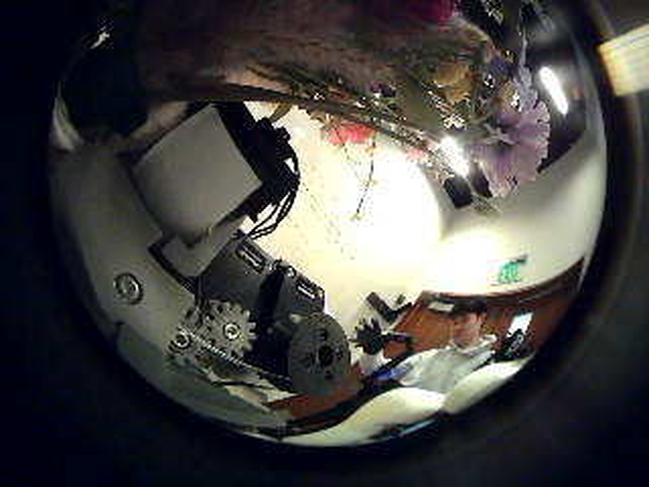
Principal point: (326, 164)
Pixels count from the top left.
Pick the nearer of the spot at pixel [329, 270] and the spot at pixel [404, 260]. -> The spot at pixel [329, 270]
Checking: how far is the spot at pixel [284, 236] from my camera right now? -> 1167 mm
Please report the distance between the lens and the spot at pixel [321, 238]. -> 1248 mm
How far does the spot at pixel [321, 262] lie from the point of view of this shot? -> 1154 mm
How far does the spot at pixel [388, 222] lie from the point of view of this shot? -> 1510 mm
